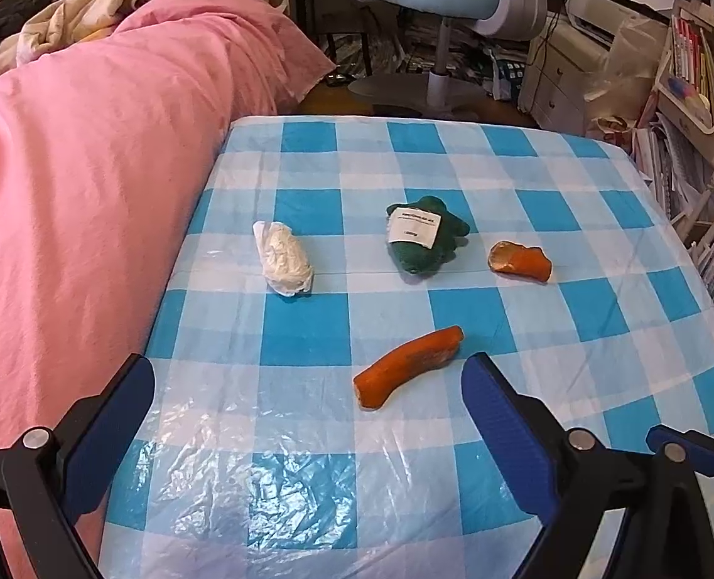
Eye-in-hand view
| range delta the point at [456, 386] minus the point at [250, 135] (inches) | -5 |
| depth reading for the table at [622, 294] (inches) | 11 |
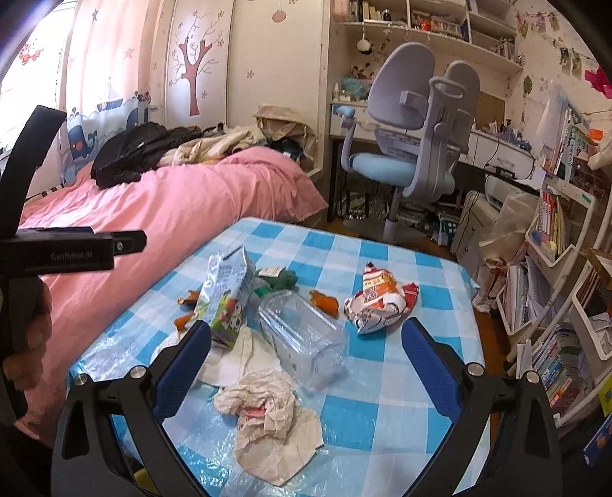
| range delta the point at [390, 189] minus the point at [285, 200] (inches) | 36 |
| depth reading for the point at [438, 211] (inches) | 55 |
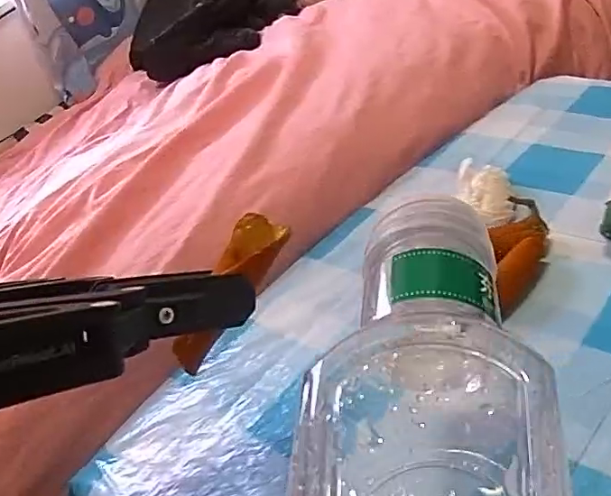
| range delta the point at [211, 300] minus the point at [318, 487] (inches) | 3 |
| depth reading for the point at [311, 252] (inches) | 14 |
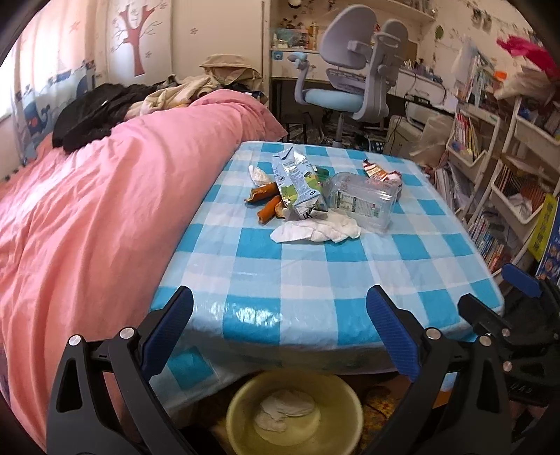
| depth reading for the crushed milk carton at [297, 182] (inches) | 12 |
